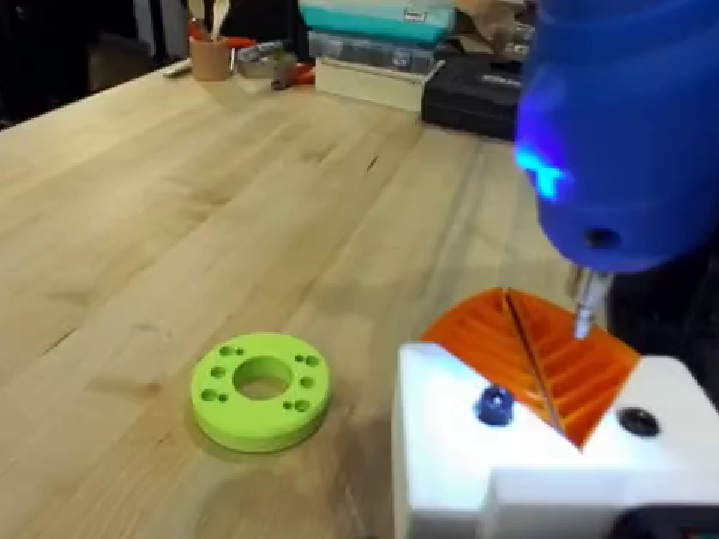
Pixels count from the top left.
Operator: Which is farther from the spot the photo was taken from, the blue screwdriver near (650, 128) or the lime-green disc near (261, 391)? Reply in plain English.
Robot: The lime-green disc is the farther one.
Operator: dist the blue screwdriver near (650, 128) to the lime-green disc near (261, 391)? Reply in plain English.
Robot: About 0.298 m apart.
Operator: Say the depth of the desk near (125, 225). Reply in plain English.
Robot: 0.502 m.
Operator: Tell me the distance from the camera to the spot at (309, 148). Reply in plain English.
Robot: 0.665 m.
